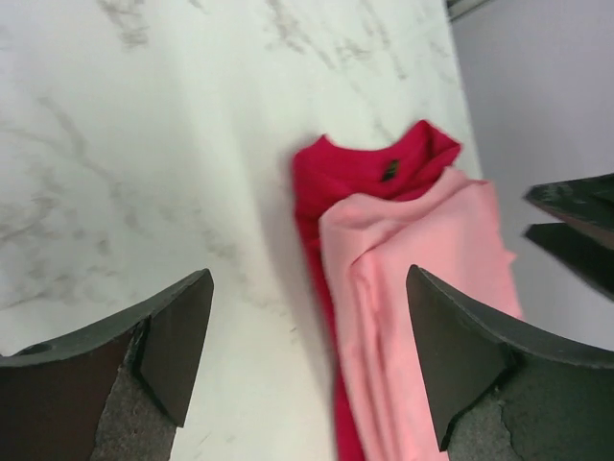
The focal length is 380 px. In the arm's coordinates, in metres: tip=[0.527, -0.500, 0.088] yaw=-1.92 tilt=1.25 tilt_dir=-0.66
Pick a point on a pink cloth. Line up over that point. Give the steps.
Pink cloth: pixel (444, 230)
Spot straight below the gripper: (229, 290)
Offset right in the picture ≈ 0.139 m
Offset up in the picture ≈ 0.047 m
Picture right, in the arm's axes = (cos(yaw), sin(yaw)) = (cos(-1.92), sin(-1.92)) = (-0.342, -0.940)
Picture up, in the arm's axes = (-sin(yaw), cos(yaw)) = (0.940, -0.342)
Move = offset right × picture right + offset up × picture up = 0.139 × (-0.342, -0.940) + 0.047 × (0.940, -0.342) = (-0.003, -0.147) m
New position = tip + move = (0.527, -0.500) + (-0.003, -0.147) = (0.524, -0.647) m
Distance to move = √((-0.003)² + (-0.147)²) = 0.147 m
Lined up before moving (within 0.02 m)? 0.147 ≥ 0.02, so no
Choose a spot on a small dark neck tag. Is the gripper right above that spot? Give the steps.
Small dark neck tag: pixel (390, 172)
Spot straight below the gripper: (229, 290)
Offset right in the picture ≈ 0.124 m
Offset up in the picture ≈ 0.095 m
Picture right, in the arm's axes = (cos(yaw), sin(yaw)) = (cos(-1.92), sin(-1.92)) = (-0.342, -0.940)
Picture up, in the arm's axes = (-sin(yaw), cos(yaw)) = (0.940, -0.342)
Move = offset right × picture right + offset up × picture up = 0.124 × (-0.342, -0.940) + 0.095 × (0.940, -0.342) = (0.047, -0.149) m
New position = tip + move = (0.527, -0.500) + (0.047, -0.149) = (0.574, -0.649) m
Distance to move = √(0.047² + (-0.149)²) = 0.156 m
Lined up (within 0.02 m)? 0.156 ≥ 0.02, so no
